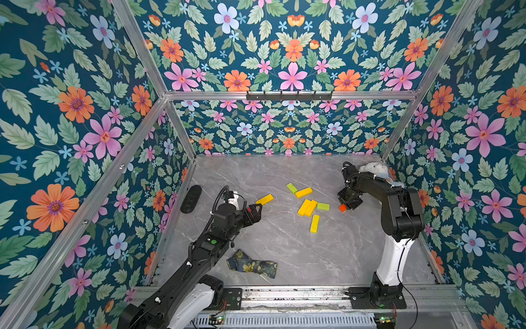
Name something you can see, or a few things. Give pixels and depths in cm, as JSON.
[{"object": "black oval pad", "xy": [193, 193], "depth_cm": 101.4}, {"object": "yellow block", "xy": [307, 191], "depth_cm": 105.4}, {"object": "black hook rail", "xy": [264, 96], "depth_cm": 93.5}, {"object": "dark floral cloth", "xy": [240, 261], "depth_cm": 80.6}]
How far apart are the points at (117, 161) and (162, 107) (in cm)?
36.8
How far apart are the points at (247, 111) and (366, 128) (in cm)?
66.1
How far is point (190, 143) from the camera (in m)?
1.190
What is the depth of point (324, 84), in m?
0.922
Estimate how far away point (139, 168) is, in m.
0.818
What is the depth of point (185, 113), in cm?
103.9
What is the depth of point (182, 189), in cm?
113.4
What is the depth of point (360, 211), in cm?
99.2
